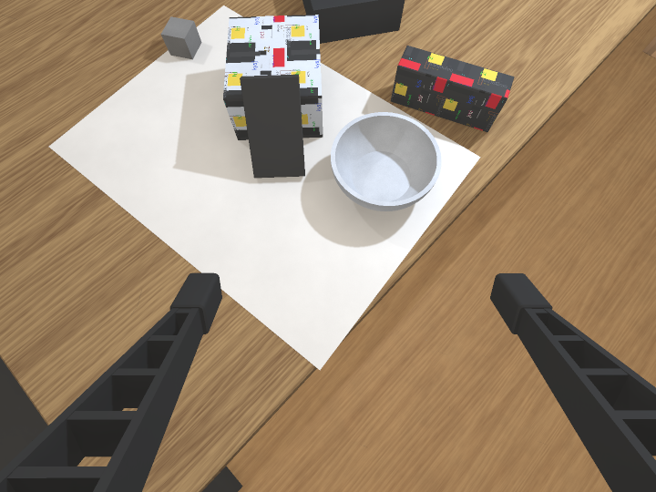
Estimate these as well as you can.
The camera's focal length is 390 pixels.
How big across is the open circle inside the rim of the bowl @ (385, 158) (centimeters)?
10 centimetres

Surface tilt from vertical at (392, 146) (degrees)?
47°

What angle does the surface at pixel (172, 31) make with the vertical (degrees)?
89°

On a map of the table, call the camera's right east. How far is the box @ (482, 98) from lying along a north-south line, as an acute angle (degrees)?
66°

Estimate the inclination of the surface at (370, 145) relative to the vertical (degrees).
46°

